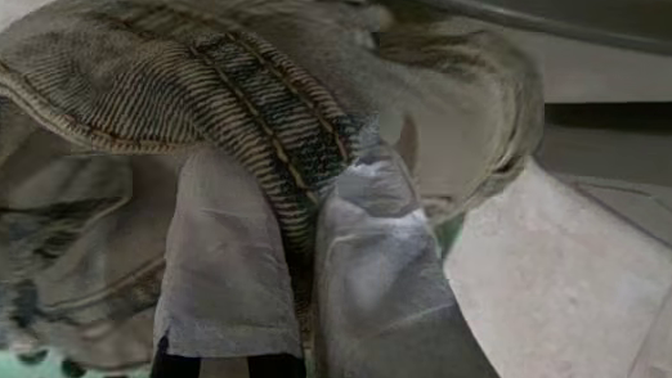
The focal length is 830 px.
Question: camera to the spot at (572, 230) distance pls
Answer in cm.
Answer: Estimated at 96.3 centimeters.

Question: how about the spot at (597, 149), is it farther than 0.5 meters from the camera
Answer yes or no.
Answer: Yes

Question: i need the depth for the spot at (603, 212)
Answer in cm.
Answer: It's 97.2 centimeters away.

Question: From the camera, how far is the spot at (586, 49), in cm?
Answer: It's 55.7 centimeters away.

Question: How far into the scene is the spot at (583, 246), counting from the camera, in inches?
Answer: Approximately 38.2 inches.

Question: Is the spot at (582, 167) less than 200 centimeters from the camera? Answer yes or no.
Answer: Yes

